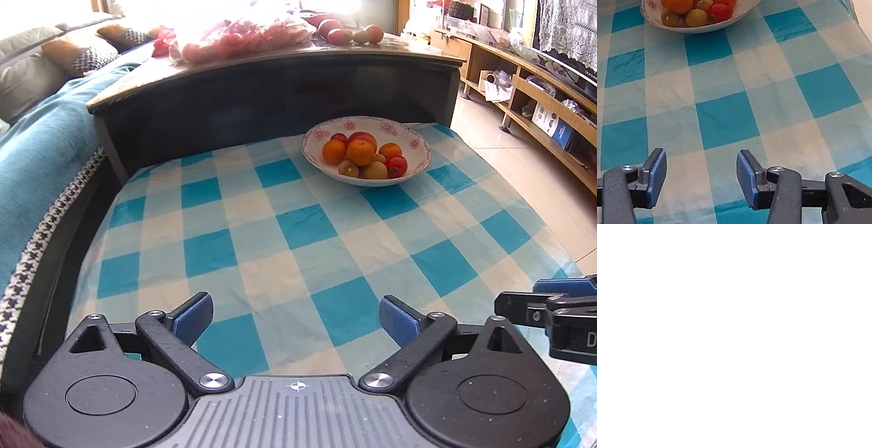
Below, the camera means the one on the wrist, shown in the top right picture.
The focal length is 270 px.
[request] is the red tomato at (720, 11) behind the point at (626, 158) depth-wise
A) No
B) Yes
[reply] B
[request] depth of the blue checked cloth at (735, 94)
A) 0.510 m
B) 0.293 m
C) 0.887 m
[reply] B
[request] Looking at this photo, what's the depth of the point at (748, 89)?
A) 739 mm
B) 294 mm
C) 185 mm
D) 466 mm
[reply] B
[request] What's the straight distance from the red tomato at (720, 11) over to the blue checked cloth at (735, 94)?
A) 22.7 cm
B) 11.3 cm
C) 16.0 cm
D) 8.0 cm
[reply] B
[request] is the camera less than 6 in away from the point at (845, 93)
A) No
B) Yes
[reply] A
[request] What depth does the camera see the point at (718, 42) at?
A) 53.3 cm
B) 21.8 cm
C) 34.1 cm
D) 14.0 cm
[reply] C
